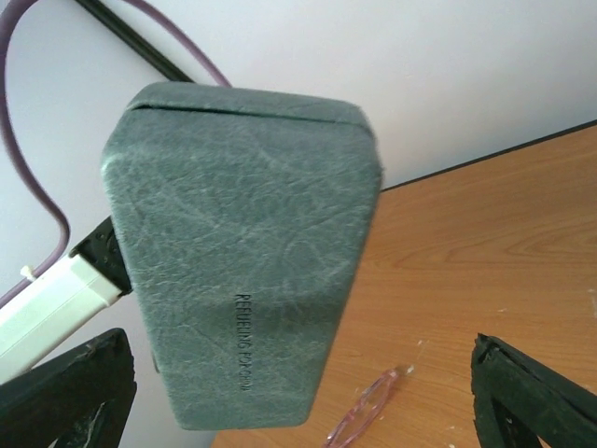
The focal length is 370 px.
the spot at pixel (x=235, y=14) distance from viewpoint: 66.8cm
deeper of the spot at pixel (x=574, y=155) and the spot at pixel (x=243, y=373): the spot at pixel (x=574, y=155)
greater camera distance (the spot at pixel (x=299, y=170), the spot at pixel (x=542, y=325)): the spot at pixel (x=542, y=325)
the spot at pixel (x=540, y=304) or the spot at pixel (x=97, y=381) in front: the spot at pixel (x=97, y=381)
